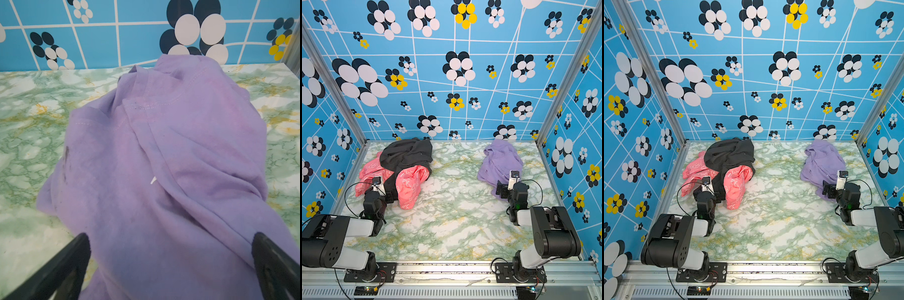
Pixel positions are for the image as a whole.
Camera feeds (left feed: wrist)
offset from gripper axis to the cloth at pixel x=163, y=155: Left: 0.3 centimeters, up: 1.3 centimeters.
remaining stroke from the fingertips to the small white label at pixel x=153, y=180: 5.3 centimeters.
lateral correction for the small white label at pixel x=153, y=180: Left: 1.2 centimeters.
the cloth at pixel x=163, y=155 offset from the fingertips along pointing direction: 6.8 centimeters.
